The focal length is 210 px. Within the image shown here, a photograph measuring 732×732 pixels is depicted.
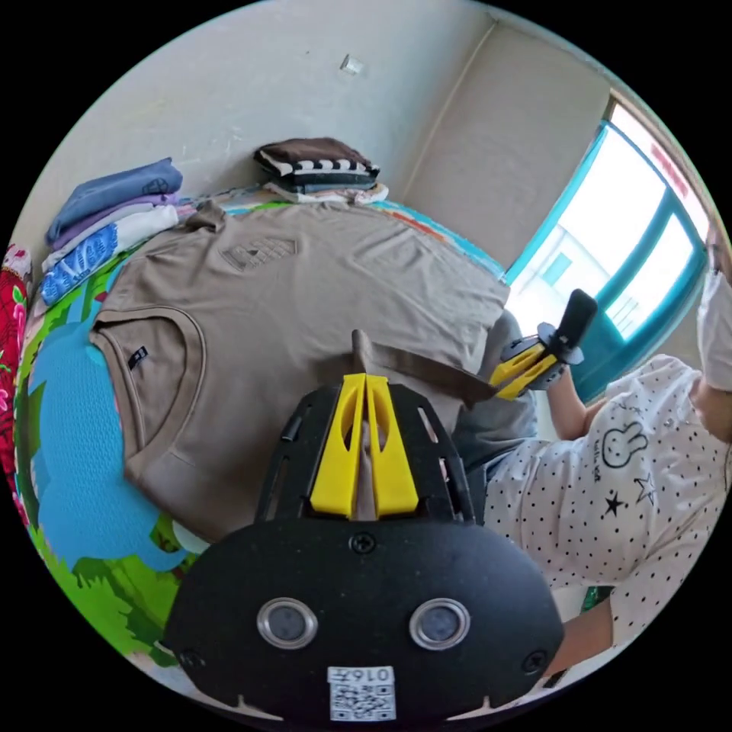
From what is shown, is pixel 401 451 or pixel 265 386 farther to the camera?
pixel 265 386

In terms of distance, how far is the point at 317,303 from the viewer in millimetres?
274

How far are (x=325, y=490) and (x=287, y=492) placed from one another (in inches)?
0.51

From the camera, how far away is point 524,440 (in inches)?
16.42

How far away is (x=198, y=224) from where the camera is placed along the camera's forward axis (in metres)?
0.307

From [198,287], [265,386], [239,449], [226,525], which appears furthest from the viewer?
[198,287]

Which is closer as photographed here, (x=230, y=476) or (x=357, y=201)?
(x=230, y=476)

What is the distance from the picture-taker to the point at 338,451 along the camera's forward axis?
0.078m

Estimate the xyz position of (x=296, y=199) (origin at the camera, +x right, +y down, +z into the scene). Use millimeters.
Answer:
(-225, -543, 521)

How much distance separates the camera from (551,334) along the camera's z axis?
0.251 m

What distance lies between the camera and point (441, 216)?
143.2 centimetres

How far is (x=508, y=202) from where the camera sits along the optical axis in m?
1.059

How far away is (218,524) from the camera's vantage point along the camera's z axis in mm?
113

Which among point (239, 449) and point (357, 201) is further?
point (357, 201)

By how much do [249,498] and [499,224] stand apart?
6.388ft

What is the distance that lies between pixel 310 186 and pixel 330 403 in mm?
753

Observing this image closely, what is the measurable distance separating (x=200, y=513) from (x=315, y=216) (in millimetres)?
629

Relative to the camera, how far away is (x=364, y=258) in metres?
0.382

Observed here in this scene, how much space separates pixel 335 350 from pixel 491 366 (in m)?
0.420

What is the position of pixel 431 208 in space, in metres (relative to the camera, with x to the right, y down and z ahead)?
(0.525, -1.365, 1.435)

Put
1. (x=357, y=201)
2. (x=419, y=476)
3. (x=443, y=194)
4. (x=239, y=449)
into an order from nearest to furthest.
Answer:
1. (x=419, y=476)
2. (x=239, y=449)
3. (x=357, y=201)
4. (x=443, y=194)

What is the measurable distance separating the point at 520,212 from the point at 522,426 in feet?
5.264

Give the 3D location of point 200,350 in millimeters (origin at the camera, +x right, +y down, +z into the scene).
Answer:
(-174, -23, 183)
